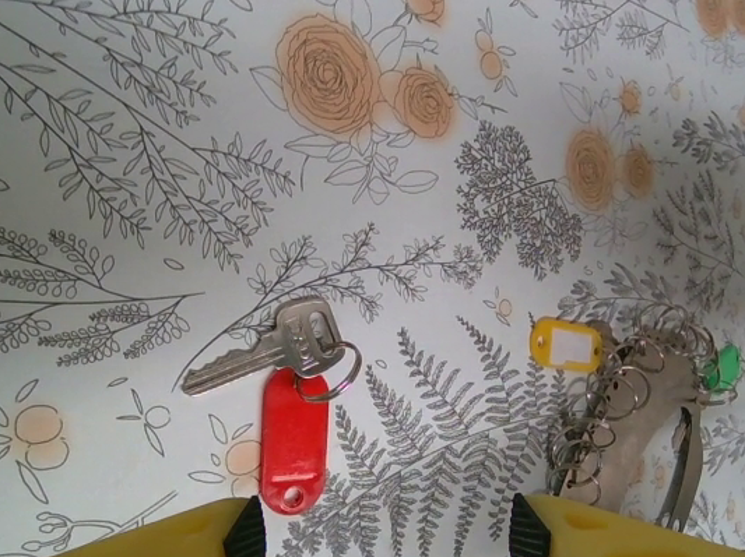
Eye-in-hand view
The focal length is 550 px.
Determine whether a 2.9 inches forward translation of the gripper moves the fingertips beyond the point level with the yellow tag. No.
Can you say whether moving the gripper left would take it toward the silver key @ (297, 345)? Yes.
The location of the red-tagged key @ (294, 425): how do I move the yellow tag @ (566, 345) there, using the camera's left/right, up/down and forward/back? In inches, please. Roughly is fine. Positive means right and down and forward. -5, +1, -3
Can you tell me whether moving the gripper 2 inches forward would bring its fingertips beyond the silver key @ (297, 345)? No.
